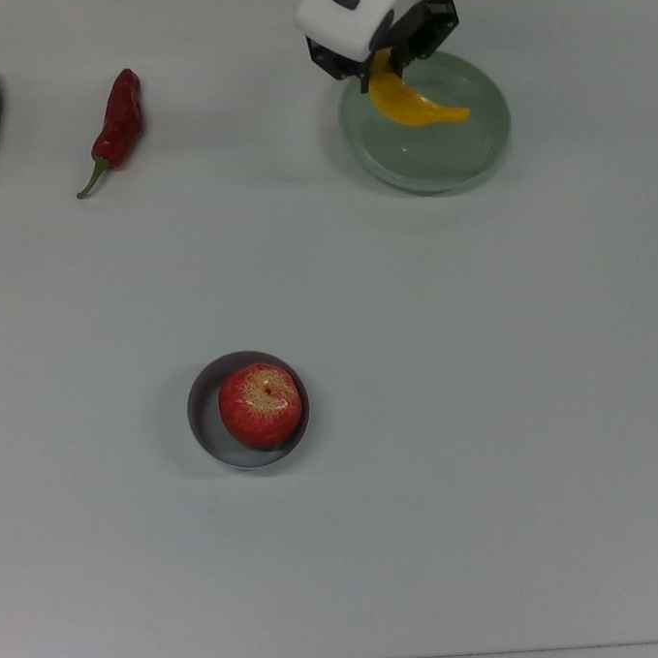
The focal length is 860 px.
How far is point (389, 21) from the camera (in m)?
0.659
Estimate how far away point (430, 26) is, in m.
0.777
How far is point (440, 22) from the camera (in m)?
0.770
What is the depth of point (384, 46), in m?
0.782
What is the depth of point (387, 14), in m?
0.644
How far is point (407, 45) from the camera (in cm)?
77.6
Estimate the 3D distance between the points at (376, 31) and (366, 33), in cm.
0.9
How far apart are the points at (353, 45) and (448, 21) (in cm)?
16.1
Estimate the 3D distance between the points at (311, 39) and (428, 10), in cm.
10.5
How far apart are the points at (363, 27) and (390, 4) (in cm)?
2.5
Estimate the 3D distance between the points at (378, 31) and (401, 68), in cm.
18.3
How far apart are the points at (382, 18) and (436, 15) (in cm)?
14.2
